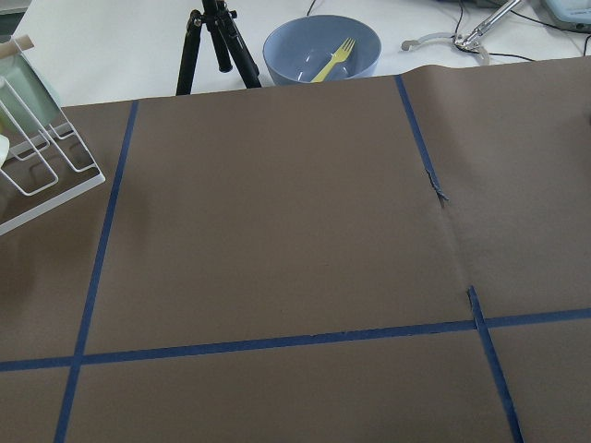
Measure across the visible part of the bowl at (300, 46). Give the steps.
True size ≈ 19.6 cm
Edges: (263, 53), (380, 42)
Size in the image = √((380 − 263)² + (53 − 42)²) = 118 px
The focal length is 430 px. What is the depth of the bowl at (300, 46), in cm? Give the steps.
Distance = focal length × true size ÷ size in the image = 430 × 19.6 ÷ 118 = 71.4 cm
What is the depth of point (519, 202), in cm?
50.2
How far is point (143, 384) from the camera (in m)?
0.41
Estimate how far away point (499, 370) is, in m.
0.40
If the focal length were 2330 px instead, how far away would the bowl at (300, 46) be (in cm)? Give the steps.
Distance = focal length × true size ÷ size in the image = 2330 × 19.6 ÷ 118 = 387.0 cm
